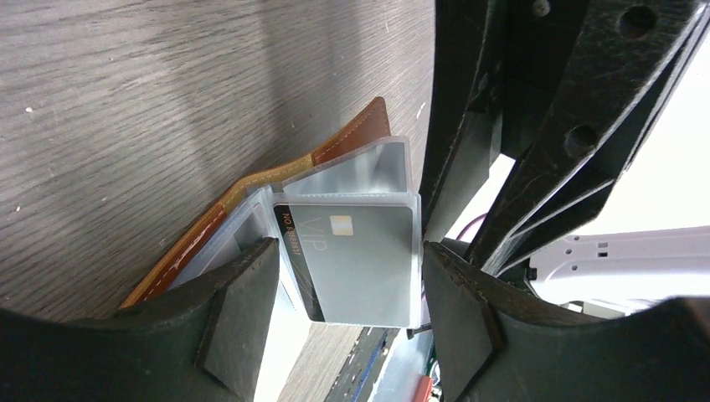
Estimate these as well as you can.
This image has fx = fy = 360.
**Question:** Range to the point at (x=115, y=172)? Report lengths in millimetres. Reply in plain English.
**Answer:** Seen from the camera, the point at (x=115, y=172) lies at a depth of 94 millimetres.

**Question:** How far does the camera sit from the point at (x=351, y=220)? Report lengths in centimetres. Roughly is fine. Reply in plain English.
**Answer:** The point at (x=351, y=220) appears at a camera distance of 14 centimetres.

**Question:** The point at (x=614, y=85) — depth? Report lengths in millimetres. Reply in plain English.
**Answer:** The point at (x=614, y=85) lies at roughly 96 millimetres from the camera.

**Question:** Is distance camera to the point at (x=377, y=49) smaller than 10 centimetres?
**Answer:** nope

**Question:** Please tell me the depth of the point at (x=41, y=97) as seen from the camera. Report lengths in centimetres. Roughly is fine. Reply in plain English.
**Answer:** In this image, the depth of the point at (x=41, y=97) is roughly 8 centimetres.

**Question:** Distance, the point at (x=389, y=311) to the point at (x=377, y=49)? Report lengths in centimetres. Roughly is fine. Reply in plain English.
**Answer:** The distance of the point at (x=389, y=311) from the point at (x=377, y=49) is about 16 centimetres.

